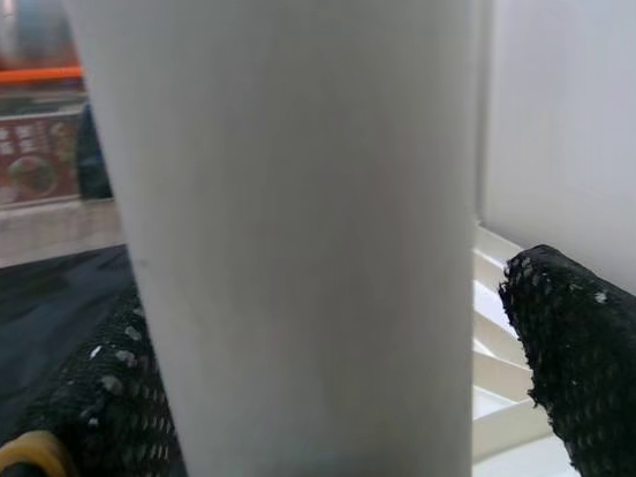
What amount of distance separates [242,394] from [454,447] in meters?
0.030

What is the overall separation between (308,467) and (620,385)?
44 mm

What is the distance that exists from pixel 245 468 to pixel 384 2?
0.059 m

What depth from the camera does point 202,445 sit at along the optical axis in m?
0.062

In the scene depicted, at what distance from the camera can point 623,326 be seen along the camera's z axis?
0.218 ft

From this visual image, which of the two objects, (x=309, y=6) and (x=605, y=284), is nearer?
(x=309, y=6)

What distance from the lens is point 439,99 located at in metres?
0.049

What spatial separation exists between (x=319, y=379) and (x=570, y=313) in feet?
0.146

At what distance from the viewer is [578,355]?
0.072 meters

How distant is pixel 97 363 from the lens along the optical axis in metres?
0.065

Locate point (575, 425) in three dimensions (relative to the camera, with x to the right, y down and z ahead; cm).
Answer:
(4.0, 2.9, 7.2)

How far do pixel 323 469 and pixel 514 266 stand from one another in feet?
0.184

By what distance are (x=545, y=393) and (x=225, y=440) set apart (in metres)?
0.055

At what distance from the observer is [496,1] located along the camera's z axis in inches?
18.19

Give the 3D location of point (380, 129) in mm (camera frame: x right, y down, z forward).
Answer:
(7, -12, 50)

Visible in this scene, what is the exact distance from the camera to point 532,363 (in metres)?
0.084

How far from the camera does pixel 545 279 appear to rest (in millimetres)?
81

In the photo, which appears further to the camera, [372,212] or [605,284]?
[605,284]

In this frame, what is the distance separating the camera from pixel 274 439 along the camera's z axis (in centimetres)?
6.1

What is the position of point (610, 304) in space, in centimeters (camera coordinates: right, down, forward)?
(4.5, 1.0, 7.0)
